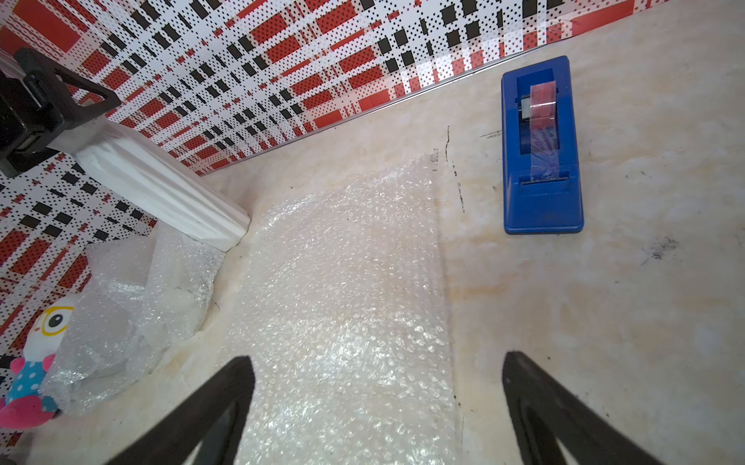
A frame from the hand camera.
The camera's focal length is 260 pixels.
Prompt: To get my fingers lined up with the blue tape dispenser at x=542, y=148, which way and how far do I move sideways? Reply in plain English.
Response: Centering the tool tip on the blue tape dispenser at x=542, y=148 calls for a sideways translation of 0.141 metres right.

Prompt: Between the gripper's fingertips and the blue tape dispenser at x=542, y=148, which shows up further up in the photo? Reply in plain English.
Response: The blue tape dispenser at x=542, y=148 is further up in the photo.

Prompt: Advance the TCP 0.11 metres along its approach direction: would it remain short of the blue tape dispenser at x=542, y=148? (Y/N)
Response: Y

